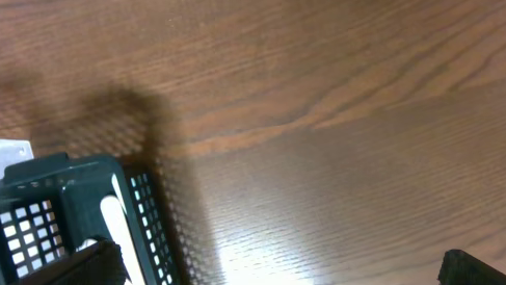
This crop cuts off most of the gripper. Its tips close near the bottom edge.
1. Project the fingertip-to-black basket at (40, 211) vector onto the approach axis: how long is it?
A. 0.126 m B. 0.304 m C. 0.196 m
C. 0.196 m
2. Is the black basket on the left or right of the gripper as seen in the photo?
A. right B. left
B. left
